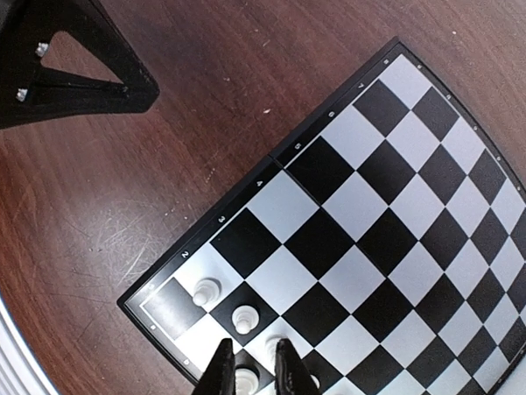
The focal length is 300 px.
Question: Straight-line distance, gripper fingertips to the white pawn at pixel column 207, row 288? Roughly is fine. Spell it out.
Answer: Eighty-one millimetres.

